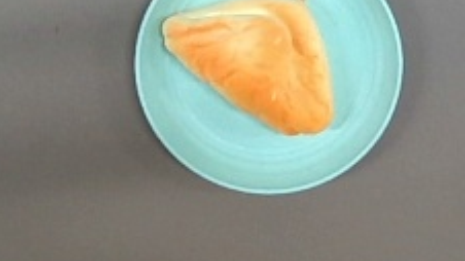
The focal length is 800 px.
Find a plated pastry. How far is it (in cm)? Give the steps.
Position in the image: (254, 64)
Endpoints: (196, 78), (327, 59)
Size in pixels = sqrt((327 - 196)^2 + (78 - 59)^2) = 132 px
Real size: about 9.8 cm
Distance = focal length * real size / size in pixels = 800 * 9.8 / 132 = 59.4 cm
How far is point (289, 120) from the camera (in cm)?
59.4
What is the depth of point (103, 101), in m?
0.62
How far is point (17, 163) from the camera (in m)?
0.64
